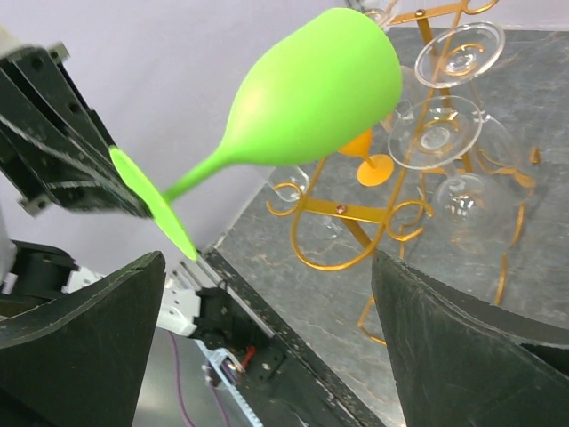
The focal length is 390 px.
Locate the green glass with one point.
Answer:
(313, 89)

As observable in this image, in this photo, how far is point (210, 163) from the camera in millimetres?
221

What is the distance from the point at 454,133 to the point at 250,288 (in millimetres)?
574

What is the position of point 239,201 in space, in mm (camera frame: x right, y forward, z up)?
(-115, 973, 30)

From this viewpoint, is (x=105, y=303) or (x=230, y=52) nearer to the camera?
(x=105, y=303)

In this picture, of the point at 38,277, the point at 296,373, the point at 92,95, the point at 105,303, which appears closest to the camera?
the point at 105,303

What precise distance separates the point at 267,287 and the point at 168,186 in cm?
32.3

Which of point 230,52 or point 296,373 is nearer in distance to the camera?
point 296,373

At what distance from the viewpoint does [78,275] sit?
1.726ft

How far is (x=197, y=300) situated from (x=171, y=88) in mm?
443

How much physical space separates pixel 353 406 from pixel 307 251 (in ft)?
0.94

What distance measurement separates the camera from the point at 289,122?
0.695 ft

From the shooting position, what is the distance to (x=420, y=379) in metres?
0.10

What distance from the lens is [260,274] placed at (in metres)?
0.78

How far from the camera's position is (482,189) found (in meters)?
0.35

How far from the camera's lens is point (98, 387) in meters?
0.09

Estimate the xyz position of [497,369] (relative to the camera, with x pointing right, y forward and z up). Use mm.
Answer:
(37, 68, -28)

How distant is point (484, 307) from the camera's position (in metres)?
0.09
